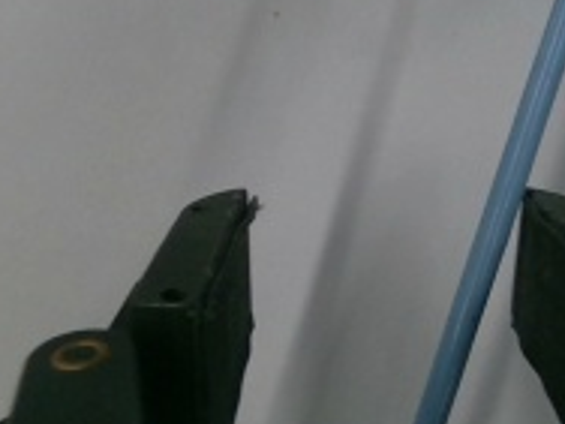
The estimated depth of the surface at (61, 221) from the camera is 0.15 m.
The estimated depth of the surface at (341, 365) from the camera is 0.13 m.
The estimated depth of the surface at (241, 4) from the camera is 0.15 m.
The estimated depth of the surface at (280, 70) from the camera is 0.15 m.
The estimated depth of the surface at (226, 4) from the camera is 0.16 m.
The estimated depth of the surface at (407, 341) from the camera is 0.13 m.
